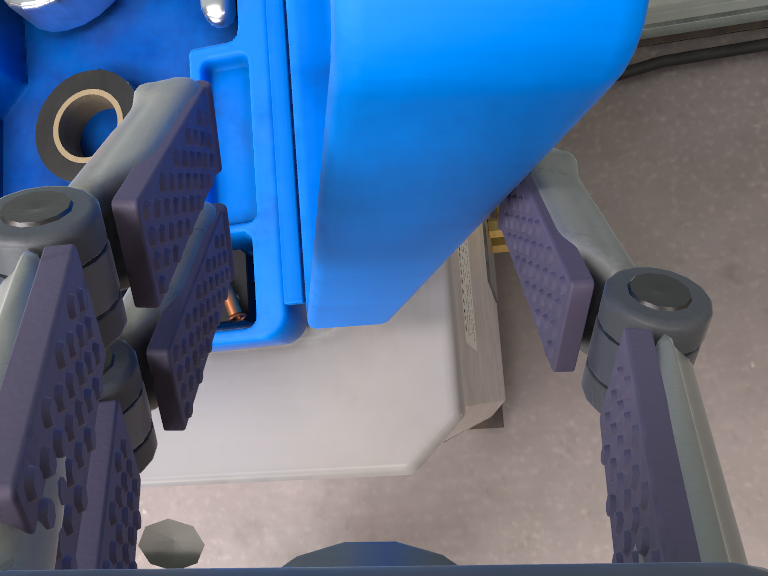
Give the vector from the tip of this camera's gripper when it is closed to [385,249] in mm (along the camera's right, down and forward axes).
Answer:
(4, 3, 28)

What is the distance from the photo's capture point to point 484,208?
13.3cm

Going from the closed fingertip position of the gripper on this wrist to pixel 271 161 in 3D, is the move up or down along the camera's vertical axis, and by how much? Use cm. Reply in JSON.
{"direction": "up", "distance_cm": 4.9}

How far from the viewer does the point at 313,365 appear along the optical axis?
0.356m

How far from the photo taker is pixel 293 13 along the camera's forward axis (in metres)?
0.327

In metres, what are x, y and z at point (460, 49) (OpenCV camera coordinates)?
(0.008, -0.026, 0.077)

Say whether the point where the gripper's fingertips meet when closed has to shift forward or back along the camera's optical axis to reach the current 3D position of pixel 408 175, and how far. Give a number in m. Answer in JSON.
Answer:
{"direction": "back", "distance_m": 0.022}

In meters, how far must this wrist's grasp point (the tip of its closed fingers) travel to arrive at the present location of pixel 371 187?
0.018

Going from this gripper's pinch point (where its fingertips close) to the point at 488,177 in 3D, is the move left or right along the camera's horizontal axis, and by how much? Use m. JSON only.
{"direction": "right", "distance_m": 0.021}

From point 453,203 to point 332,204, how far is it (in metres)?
0.022

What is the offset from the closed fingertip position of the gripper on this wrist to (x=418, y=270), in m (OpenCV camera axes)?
(0.013, 0.007, 0.057)

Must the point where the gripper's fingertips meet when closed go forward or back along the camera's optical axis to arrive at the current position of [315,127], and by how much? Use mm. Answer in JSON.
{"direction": "forward", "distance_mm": 185}

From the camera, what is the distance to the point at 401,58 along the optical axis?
7.7 cm

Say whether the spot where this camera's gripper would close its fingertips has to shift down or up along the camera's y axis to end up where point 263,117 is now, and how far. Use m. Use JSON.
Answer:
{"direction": "up", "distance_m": 0.071}

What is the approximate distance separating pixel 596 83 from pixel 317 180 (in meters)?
0.237

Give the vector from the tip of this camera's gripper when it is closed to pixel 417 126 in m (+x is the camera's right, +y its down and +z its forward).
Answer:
(0.008, -0.010, -0.041)

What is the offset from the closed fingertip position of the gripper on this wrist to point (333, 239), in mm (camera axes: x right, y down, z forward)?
(-7, 1, 15)

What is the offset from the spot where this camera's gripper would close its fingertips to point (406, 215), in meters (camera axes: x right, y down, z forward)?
(0.008, -0.002, 0.001)

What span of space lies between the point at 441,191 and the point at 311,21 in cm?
23.6

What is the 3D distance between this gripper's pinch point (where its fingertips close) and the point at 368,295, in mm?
92
